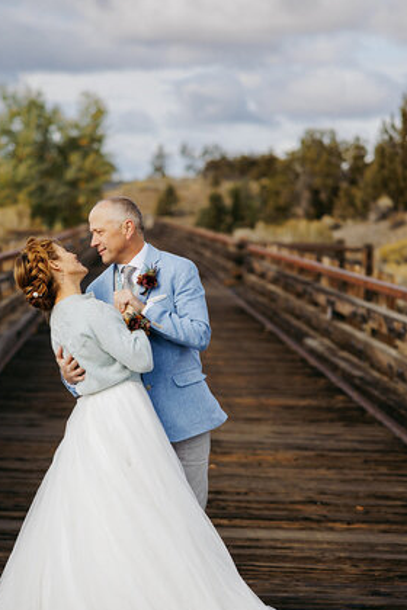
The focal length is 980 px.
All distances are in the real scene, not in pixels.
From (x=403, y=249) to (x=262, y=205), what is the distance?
39323mm

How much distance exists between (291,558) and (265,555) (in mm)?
143

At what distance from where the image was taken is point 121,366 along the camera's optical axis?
151 inches

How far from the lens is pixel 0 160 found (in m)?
40.1

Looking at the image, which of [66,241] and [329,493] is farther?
[66,241]

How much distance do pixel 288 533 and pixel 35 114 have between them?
3665 cm

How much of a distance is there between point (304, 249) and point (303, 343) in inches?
309

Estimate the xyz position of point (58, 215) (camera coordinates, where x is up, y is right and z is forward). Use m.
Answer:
(3.77, -6.10, 41.40)

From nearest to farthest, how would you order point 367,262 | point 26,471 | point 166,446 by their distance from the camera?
point 166,446 → point 26,471 → point 367,262

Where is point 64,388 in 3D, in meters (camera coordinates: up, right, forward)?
(-0.86, -1.43, 10.04)

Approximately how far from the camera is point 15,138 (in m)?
40.7

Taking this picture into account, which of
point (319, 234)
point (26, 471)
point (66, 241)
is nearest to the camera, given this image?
point (26, 471)

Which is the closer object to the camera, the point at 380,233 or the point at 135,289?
the point at 135,289

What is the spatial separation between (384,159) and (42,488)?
125 feet

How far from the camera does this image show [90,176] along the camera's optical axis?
4211cm

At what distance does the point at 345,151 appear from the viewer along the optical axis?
2098 inches

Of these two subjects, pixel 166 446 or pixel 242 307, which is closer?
pixel 166 446

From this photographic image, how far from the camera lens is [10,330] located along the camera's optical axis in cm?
1264

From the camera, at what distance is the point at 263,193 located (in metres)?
63.7

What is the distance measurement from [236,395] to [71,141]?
34.0 metres

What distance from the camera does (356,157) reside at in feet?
171

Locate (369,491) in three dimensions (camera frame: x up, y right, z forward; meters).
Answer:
(-1.27, 1.13, 6.66)

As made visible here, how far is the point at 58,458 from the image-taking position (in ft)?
12.6
